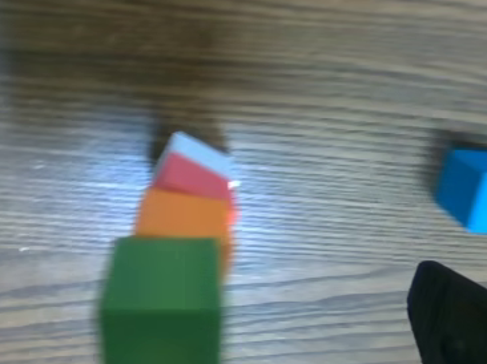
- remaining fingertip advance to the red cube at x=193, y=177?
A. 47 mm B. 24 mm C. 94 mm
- A.
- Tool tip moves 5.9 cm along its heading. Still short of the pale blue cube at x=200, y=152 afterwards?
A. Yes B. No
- A.
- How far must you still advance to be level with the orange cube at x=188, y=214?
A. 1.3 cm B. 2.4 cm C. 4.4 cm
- B.
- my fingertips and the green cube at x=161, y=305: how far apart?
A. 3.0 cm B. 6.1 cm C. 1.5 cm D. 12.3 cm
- C.
